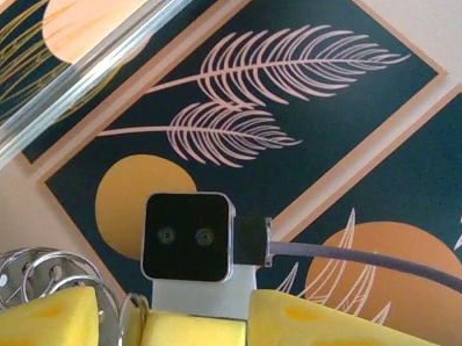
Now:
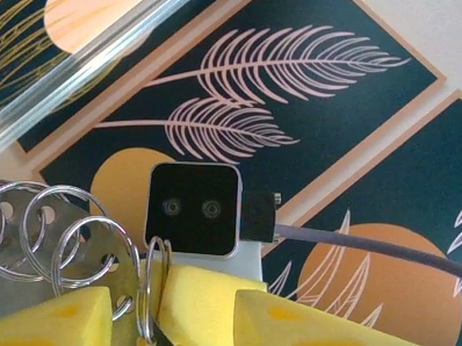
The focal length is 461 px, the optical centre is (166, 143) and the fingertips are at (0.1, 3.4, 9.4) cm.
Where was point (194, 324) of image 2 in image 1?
out of view
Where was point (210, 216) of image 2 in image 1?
[203, 244]
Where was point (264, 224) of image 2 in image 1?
[256, 248]
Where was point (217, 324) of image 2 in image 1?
out of view
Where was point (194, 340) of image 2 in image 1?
out of view
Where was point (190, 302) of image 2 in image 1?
out of view
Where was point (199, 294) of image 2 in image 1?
[177, 340]
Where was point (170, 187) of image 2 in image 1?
[164, 217]
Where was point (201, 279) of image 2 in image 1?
[179, 325]
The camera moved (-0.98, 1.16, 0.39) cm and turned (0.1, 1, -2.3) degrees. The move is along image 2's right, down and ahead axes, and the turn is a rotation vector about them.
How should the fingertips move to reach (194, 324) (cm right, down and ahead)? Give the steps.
In image 1: out of view, so can't triangulate
Estimated depth ≈ 10.8 cm
Right of the camera = (x − centre x) × depth ÷ focal length = (194 − 166) × 10.8 ÷ 461 = 0.7 cm
Down from the camera = (y − centre y) × depth ÷ focal length = (324 − 143) × 10.8 ÷ 461 = 4.2 cm
From the fingertips = (right, down, depth) − fingertips = (0.7, 4.2, 10.8) − (0.1, 3.4, 9.4) = (0.6, 0.8, 1.4) cm
Between the fingers? maybe
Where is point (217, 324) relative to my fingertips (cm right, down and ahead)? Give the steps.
In image 1: out of view, so can't triangulate
Estimated depth ≈ 11.2 cm
Right of the camera = (x − centre x) × depth ÷ focal length = (217 − 166) × 11.2 ÷ 461 = 1.2 cm
Down from the camera = (y − centre y) × depth ÷ focal length = (324 − 143) × 11.2 ÷ 461 = 4.4 cm
From the fingertips = (right, down, depth) − fingertips = (1.2, 4.4, 11.2) − (0.1, 3.4, 9.4) = (1.1, 1.0, 1.8) cm
Between the fingers? maybe
